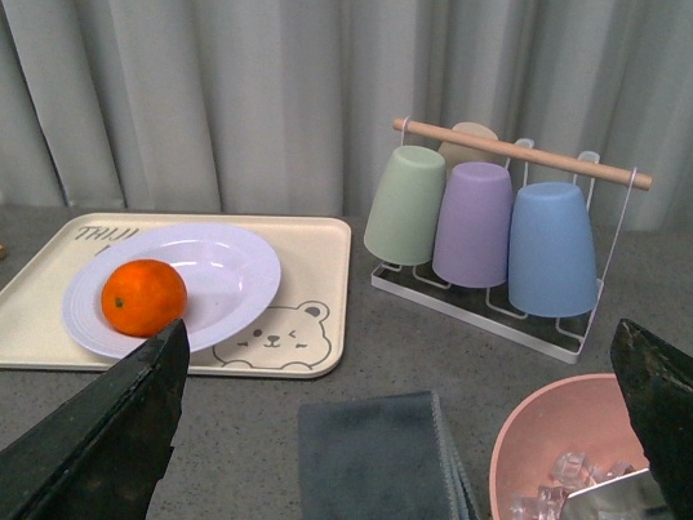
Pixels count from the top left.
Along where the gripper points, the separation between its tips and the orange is 30 cm.
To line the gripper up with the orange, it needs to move 20 cm left.
